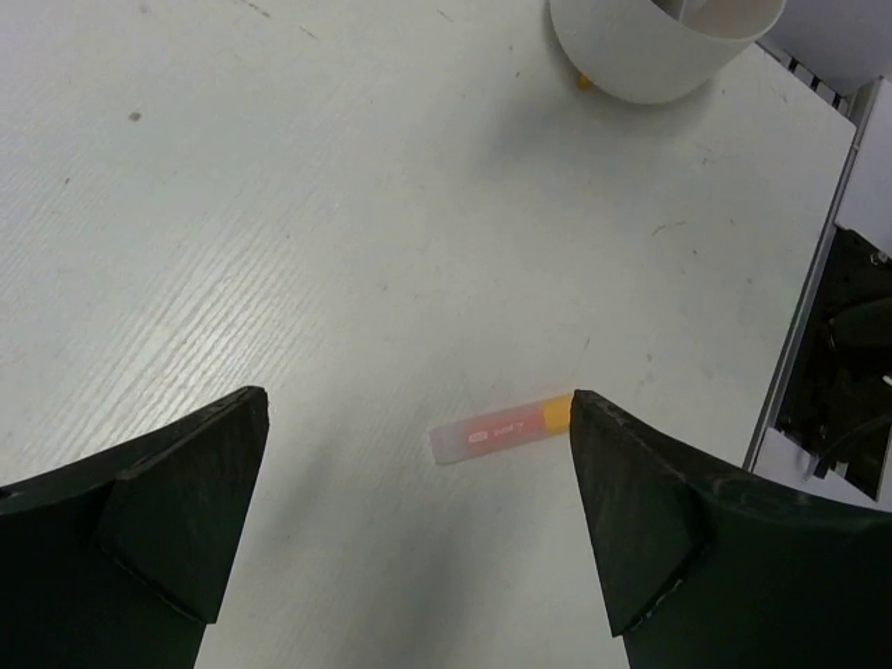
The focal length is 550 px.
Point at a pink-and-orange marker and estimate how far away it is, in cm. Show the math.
Location: (503, 428)
Edges: (499, 411), (508, 447)
Apparent size = √((508 − 499)² + (447 − 411)²) = 37 px
Real size ≈ 2.5 cm
Distance = focal length × real size / apparent size = 550 × 2.5 / 37 = 37.2 cm
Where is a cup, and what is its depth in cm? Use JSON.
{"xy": [657, 63], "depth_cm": 37.4}
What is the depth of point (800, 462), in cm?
42.6
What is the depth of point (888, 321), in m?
0.400
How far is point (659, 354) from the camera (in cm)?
40.7
